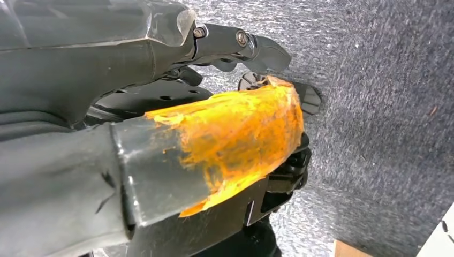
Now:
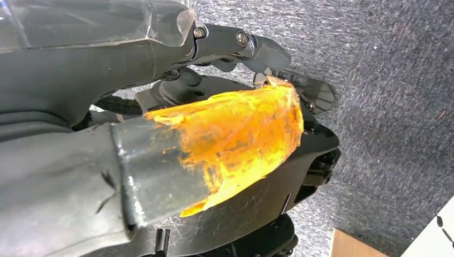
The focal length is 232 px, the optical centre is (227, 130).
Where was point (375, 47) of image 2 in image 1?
[356, 46]
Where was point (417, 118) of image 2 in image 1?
[409, 116]
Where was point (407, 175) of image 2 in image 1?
[405, 177]
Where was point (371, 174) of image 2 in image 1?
[368, 178]
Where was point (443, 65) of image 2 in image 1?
[428, 58]
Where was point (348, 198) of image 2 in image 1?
[346, 206]
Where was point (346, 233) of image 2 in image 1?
[348, 244]
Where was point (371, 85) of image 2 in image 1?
[357, 84]
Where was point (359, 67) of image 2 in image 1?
[343, 67]
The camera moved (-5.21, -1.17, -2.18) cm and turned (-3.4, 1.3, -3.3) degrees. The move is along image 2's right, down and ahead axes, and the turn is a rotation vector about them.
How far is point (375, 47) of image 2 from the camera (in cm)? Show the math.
In image 1: (356, 46)
Lens distortion: small
Corrected for the turn = (356, 46) rotated by (3.4, -1.3, 3.3) degrees = (357, 39)
Shift in x = 357 - 375 = -18 px
Pixels from centre = 357 - 227 = 130 px
Depth = (focal length × move right - pixels from centre × move ahead) / shift = (232 × (-5.21) - 130 × (-2.18)) / (-18) = (-1208.72 - (-283.4)) / (-18) = -925.32 / (-18) = 51.4 cm
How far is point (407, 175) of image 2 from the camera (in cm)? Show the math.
In image 1: (405, 177)
Lens distortion: small
Corrected for the turn = (405, 177) rotated by (3.4, -1.3, 3.3) degrees = (392, 172)
Shift in x = 392 - 407 = -15 px
Pixels from centre = 392 - 227 = 165 px
Depth = (focal length × move right - pixels from centre × move ahead) / shift = (232 × (-5.21) - 165 × (-2.18)) / (-15) = (-1208.72 - (-359.7)) / (-15) = -849.02 / (-15) = 56.6 cm
